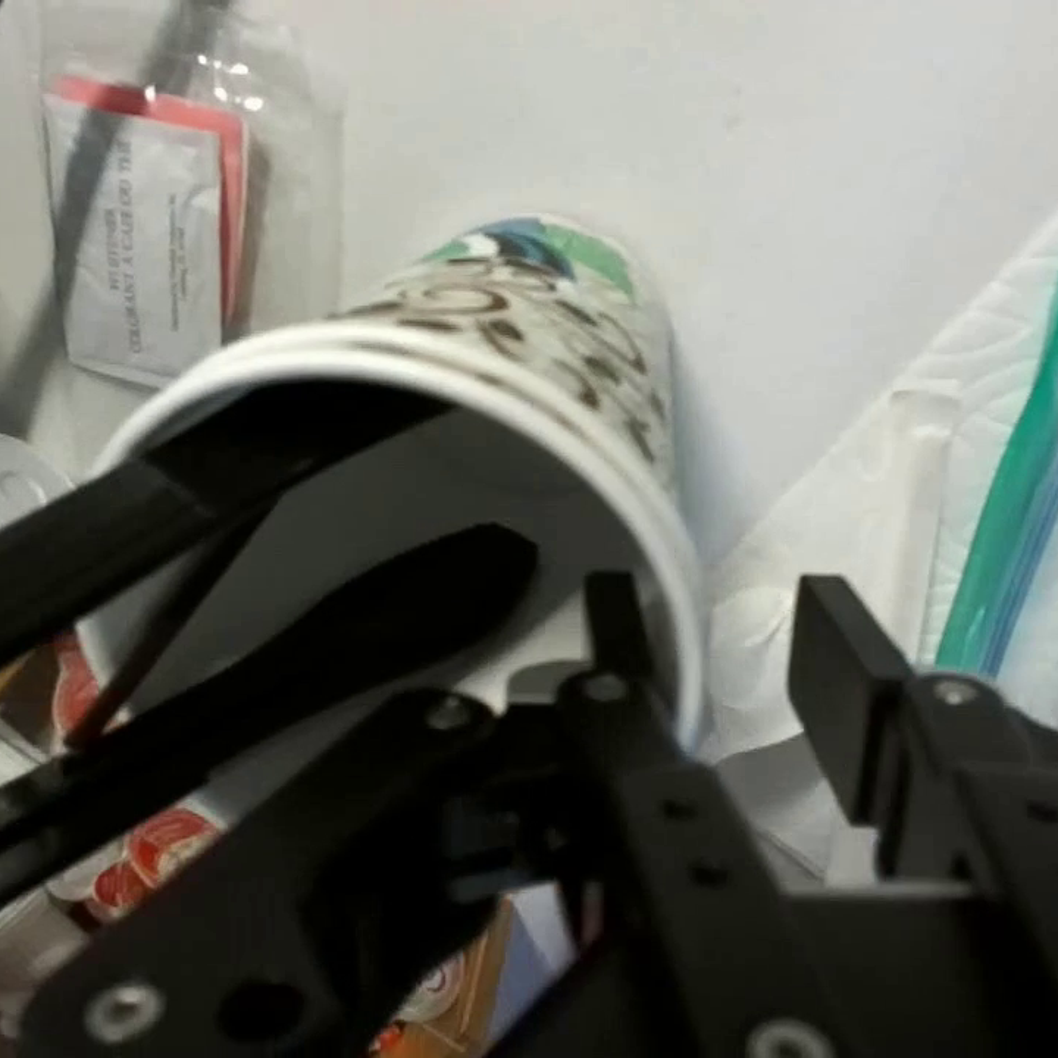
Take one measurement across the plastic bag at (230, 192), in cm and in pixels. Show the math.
Actual size ≈ 6.8 cm
Opposite edges: (53, 192), (338, 192)
Size in pixels = 338 − 53 = 285 px
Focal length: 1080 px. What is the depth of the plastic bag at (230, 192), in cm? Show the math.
Distance from the camera = focal length × actual size ÷ size in pixels = 1080 × 6.8 ÷ 285 = 25.8 cm
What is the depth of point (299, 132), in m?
0.24
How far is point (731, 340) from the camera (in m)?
0.24
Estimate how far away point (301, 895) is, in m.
0.09
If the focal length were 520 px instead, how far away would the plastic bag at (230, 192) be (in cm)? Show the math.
Distance from the camera = focal length × actual size ÷ size in pixels = 520 × 6.8 ÷ 285 = 12.4 cm
